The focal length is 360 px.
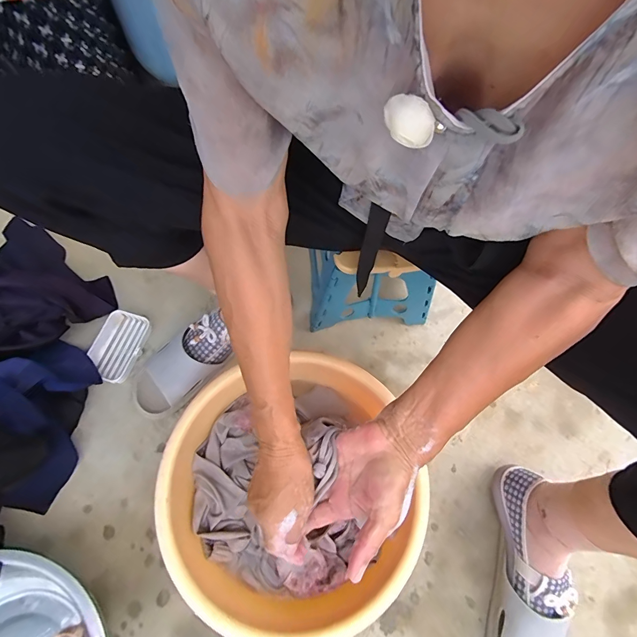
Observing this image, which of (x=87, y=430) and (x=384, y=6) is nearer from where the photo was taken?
(x=384, y=6)

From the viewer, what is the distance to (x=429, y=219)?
11.59 inches

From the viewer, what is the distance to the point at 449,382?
33.4cm

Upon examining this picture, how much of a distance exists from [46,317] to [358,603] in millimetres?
641

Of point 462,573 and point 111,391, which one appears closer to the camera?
point 462,573

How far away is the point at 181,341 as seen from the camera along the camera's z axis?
0.639m

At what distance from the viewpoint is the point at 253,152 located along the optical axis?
0.845 ft

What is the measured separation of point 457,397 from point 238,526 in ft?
1.291

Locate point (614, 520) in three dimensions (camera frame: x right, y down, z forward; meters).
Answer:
(0.330, 0.224, 0.397)

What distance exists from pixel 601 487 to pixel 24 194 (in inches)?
26.30

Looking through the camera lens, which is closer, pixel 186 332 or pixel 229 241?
pixel 229 241

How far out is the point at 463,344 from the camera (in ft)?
1.094

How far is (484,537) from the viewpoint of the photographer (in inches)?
23.44

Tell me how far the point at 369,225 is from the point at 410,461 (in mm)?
253

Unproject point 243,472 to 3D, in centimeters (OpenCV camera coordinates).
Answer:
(-11.6, 24.0, 55.5)

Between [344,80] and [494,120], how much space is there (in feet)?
0.292

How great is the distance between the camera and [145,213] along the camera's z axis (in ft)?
1.232

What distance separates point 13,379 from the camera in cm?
53.5

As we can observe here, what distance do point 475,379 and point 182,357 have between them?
489 mm

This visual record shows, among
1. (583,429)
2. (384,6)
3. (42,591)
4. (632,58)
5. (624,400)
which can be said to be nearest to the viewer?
(632,58)

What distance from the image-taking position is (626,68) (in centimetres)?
15.3

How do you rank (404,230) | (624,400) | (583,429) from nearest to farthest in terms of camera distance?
(624,400), (404,230), (583,429)

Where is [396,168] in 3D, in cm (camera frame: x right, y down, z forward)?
(5.7, -10.9, 25.9)
